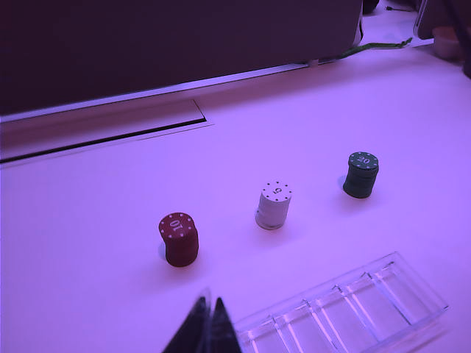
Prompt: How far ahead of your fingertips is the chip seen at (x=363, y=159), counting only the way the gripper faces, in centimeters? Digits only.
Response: 34.7

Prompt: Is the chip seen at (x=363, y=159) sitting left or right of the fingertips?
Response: right

